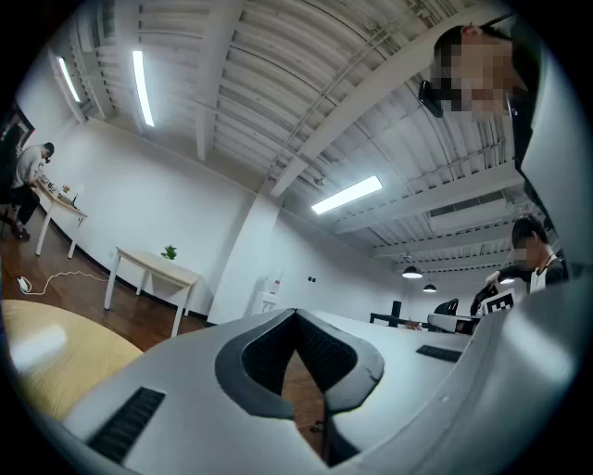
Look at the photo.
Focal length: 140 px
Looking at this photo, would you say pixel (342,284) is nearer to the camera than pixel (419,228)? (Y/N)
N
Of pixel (309,282) and pixel (247,242), which sits deeper in the scene?
Pixel (309,282)
How much is the distance from pixel (413,147) to pixel (220,252)?
Approximately 3.27m
Distance of pixel (342,284) relative to pixel (311,201)?
Approximately 2.27m
